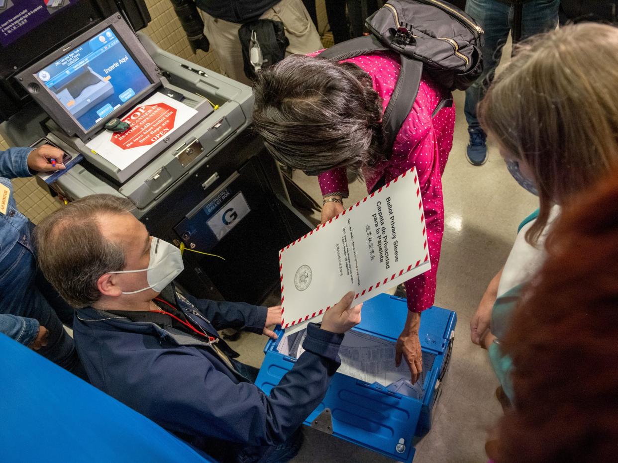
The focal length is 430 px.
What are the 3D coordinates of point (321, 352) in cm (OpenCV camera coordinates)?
(4, 34, 118)

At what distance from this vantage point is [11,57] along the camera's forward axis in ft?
4.78

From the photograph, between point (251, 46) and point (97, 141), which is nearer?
point (97, 141)

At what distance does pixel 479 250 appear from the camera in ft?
7.84

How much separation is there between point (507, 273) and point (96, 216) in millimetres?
1164

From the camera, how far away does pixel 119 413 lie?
18.2 inches

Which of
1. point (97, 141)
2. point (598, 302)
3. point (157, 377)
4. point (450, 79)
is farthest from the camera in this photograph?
point (97, 141)

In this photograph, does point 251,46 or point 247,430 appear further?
point 251,46

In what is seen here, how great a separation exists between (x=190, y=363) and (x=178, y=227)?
29.0 inches

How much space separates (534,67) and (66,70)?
1.51m

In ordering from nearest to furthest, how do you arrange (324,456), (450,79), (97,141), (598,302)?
1. (598,302)
2. (450,79)
3. (97,141)
4. (324,456)

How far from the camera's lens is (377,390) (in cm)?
154

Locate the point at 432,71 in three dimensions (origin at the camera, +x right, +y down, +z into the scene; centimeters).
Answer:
(38, -49, 130)

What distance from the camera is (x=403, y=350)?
4.91ft

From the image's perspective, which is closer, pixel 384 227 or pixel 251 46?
pixel 384 227

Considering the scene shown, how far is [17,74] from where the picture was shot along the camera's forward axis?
1446 millimetres

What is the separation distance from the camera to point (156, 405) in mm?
1047

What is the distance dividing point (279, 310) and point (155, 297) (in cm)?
51

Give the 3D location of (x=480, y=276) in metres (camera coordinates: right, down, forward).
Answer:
(0.92, 0.24, 2.30)

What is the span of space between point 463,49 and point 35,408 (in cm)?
136

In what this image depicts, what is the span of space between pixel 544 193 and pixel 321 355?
0.69 meters

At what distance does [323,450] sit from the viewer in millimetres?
1989

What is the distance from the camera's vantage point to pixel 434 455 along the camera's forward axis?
6.15 feet
